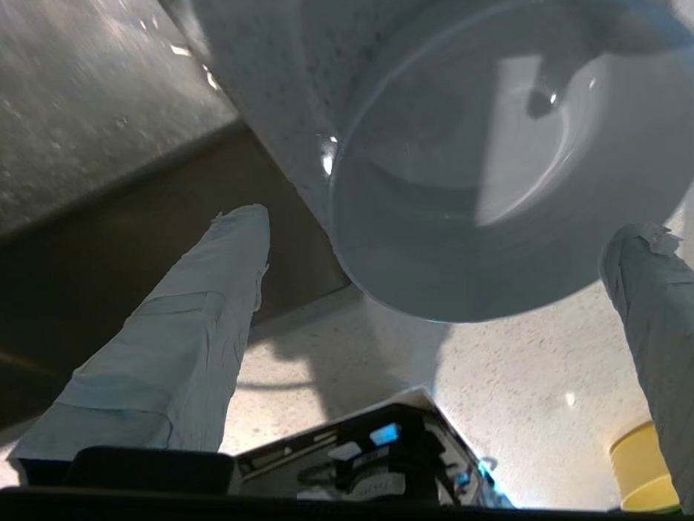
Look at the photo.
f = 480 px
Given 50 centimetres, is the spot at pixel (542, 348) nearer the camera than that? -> yes
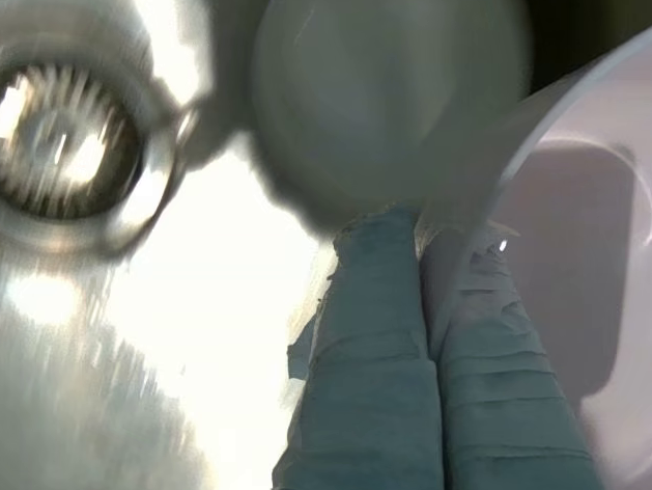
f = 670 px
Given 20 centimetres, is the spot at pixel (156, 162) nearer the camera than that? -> no
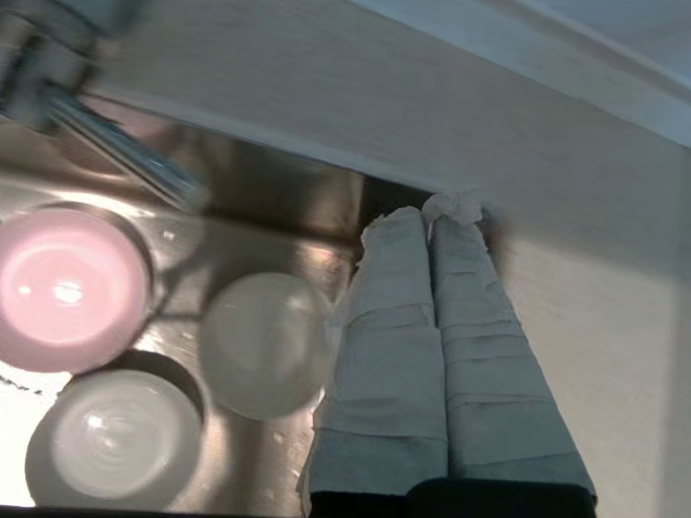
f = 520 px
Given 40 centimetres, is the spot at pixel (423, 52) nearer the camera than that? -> yes
